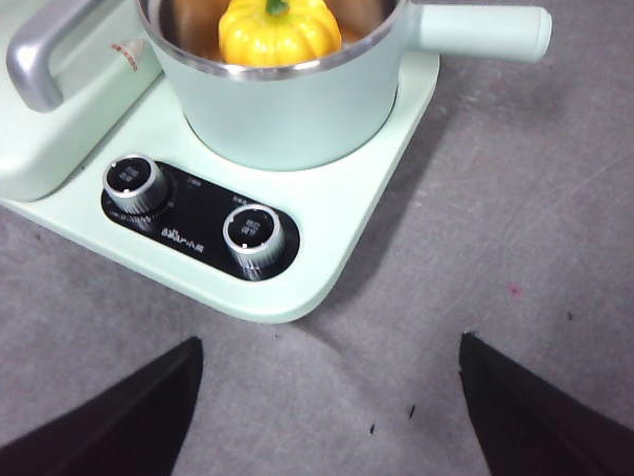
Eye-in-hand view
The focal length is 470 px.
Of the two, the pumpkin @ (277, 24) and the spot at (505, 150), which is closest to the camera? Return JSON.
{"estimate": "pumpkin @ (277, 24)"}

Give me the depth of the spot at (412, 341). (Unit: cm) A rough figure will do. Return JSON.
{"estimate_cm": 31}

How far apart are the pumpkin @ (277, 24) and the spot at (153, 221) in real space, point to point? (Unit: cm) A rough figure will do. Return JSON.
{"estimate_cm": 15}

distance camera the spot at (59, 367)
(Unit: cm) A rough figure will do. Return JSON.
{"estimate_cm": 31}

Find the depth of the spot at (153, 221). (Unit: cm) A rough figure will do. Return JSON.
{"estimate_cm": 29}

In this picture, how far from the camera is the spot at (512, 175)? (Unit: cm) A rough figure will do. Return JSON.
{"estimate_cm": 36}

